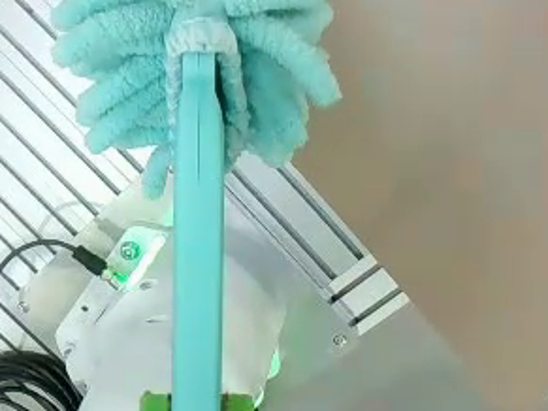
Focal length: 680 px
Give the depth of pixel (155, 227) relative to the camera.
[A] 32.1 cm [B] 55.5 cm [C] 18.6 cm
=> [B]
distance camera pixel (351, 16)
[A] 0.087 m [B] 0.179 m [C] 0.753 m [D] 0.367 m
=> [D]
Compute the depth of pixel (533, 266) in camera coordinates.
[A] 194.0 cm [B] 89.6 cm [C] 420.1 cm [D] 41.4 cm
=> [D]
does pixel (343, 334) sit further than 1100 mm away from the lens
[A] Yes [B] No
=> [B]
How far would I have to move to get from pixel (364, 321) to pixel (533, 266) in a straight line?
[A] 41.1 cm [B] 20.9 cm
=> [B]
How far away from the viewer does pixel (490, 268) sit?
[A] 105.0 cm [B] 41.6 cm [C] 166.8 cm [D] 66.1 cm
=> [B]
